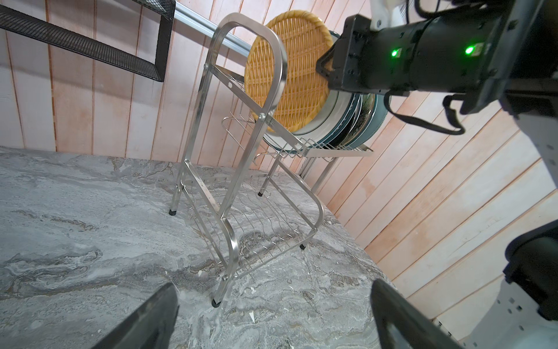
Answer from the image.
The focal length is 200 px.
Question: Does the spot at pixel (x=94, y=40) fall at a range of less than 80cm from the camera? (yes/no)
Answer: Yes

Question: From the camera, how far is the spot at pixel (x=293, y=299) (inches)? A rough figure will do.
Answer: 18in

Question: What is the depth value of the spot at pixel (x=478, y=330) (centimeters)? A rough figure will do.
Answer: 34cm

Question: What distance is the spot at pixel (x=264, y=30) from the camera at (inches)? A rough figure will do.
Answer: 9in

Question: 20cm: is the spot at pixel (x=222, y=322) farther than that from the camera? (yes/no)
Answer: Yes

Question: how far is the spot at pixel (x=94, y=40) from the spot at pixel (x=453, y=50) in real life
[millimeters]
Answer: 558mm

